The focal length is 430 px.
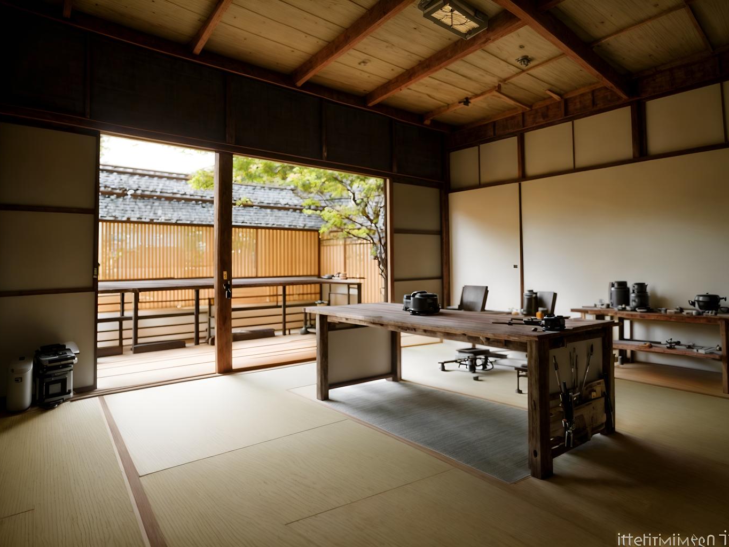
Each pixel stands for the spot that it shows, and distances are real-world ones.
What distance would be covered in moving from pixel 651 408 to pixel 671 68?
399 centimetres

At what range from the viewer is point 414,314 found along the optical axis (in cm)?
363

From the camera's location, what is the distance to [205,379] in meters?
4.70

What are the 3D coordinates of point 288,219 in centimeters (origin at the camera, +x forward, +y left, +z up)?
(1058, 189, 133)

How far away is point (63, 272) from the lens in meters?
3.96

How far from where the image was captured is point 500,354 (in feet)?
16.4

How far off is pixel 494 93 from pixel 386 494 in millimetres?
5427

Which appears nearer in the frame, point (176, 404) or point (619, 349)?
point (176, 404)

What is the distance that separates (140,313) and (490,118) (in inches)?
271

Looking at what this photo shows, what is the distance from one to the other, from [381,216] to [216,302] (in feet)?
14.2

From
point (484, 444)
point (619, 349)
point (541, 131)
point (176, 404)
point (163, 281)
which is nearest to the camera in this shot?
point (484, 444)

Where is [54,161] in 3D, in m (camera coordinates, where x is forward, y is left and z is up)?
(3.91, 2.86, 1.03)

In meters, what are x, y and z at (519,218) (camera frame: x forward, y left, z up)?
(6.46, -2.34, 0.83)

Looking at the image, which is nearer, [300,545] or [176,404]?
[300,545]

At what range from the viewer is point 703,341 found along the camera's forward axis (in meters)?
4.83

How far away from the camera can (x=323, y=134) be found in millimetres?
5703

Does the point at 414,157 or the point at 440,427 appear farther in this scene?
the point at 414,157

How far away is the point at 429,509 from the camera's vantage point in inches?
83.9

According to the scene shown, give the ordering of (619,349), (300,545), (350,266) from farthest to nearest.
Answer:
(350,266), (619,349), (300,545)

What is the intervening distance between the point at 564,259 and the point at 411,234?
2278mm

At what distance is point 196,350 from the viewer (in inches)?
255

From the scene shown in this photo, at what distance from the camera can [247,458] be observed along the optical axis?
2720 mm
